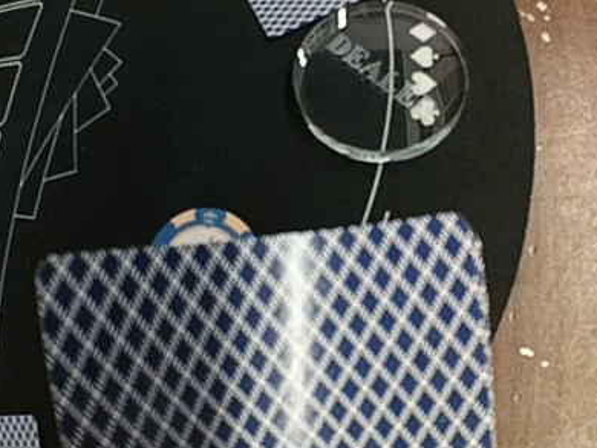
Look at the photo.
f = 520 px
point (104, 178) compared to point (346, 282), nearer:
Point (346, 282).
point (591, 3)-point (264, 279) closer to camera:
Point (264, 279).
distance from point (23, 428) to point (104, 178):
4.0 inches.
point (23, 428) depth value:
6.6 inches.
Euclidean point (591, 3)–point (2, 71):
10.4 inches.
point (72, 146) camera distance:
7.6 inches.
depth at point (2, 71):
8.4 inches.
